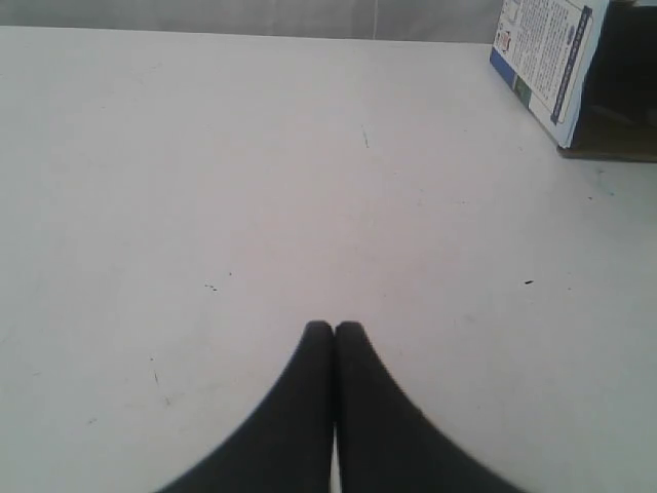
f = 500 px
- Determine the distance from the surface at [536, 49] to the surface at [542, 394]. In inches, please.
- ~15.1 in.
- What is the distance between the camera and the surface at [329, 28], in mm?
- ~740 mm.
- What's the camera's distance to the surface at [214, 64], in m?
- ~0.637 m.
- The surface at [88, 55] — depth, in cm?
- ~63.1 cm.
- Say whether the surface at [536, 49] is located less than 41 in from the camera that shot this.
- Yes.
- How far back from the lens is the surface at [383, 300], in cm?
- ~32.0 cm.
